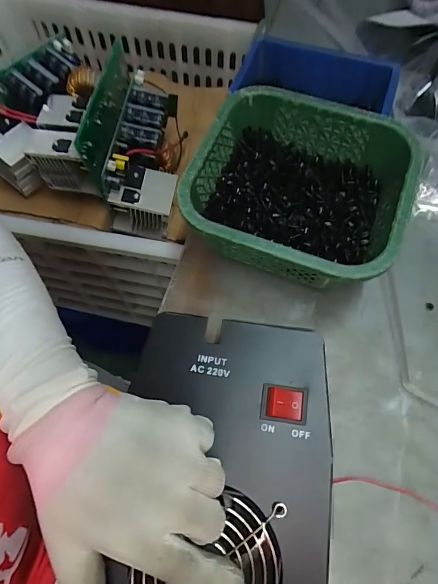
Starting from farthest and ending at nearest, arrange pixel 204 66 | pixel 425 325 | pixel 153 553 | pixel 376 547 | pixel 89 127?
pixel 204 66
pixel 89 127
pixel 425 325
pixel 376 547
pixel 153 553

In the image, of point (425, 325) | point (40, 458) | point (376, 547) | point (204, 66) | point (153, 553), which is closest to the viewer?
point (153, 553)

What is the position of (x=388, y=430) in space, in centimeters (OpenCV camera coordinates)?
(12.8, 10.5, 28.5)

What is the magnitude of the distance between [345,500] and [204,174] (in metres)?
0.270

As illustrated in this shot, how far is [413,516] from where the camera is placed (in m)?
0.264

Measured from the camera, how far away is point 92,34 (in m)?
0.690

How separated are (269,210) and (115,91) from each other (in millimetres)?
285

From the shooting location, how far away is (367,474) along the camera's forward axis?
0.901ft

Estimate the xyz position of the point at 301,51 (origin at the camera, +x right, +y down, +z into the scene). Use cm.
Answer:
(8.2, -23.9, 37.5)

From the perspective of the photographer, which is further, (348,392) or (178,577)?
(348,392)

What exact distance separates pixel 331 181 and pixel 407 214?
0.302 feet

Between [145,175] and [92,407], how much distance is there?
0.285 meters

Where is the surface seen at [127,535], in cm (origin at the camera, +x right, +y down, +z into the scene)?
(-4.8, 12.8, 19.9)

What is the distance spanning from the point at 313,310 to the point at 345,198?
0.350 ft

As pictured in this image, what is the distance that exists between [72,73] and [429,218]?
436mm

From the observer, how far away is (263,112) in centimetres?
34.0

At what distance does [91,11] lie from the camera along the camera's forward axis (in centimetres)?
68.1

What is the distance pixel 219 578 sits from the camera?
8.43 inches

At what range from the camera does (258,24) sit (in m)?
0.632

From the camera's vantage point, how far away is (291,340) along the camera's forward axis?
0.946 ft

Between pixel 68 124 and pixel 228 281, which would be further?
pixel 68 124

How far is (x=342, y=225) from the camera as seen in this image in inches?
12.74
